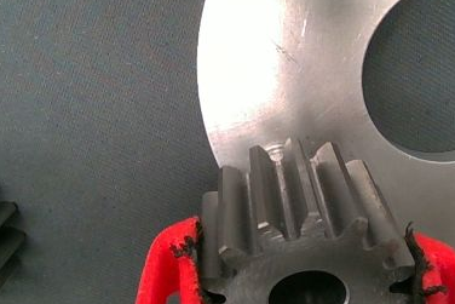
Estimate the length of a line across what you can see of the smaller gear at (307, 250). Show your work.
Actual span ~ 3.6 cm
Edges: (200, 276), (397, 229)
Apparent span = sqrt((397 - 200)**2 + (276 - 229)**2) = 203 px
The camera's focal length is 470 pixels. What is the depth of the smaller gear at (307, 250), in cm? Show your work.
Depth = focal length * actual span / apparent span = 470 * 3.6 / 203 = 8.3 cm
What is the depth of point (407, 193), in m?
0.140
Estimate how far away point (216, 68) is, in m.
0.127
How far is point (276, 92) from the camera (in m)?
0.129
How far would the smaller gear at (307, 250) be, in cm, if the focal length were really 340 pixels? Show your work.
Depth = focal length * actual span / apparent span = 340 * 3.6 / 203 = 6.0 cm
